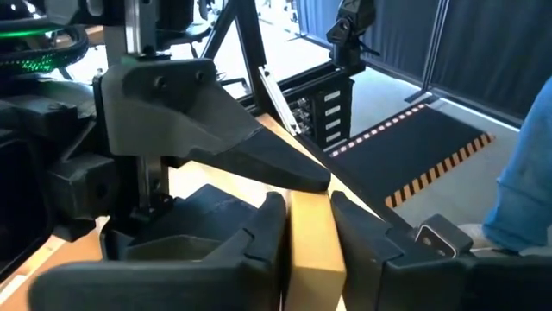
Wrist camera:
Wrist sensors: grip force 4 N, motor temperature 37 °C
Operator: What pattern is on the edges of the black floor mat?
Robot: black and orange stripes
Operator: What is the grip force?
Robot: The grip force is 4 N.
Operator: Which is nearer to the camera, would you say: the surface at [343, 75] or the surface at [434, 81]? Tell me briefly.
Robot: The surface at [343, 75] is the nearer one.
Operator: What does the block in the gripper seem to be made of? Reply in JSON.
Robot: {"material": "wood"}
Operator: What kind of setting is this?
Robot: a workshop or robotics lab
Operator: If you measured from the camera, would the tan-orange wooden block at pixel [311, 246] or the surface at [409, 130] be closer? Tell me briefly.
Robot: Should be the tan-orange wooden block at pixel [311, 246].
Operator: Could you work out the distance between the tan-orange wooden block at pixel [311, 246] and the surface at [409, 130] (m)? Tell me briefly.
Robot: Estimated: 1.881 m.
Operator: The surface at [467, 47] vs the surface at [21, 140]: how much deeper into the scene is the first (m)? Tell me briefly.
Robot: Roughly 1.568 m farther from the camera.
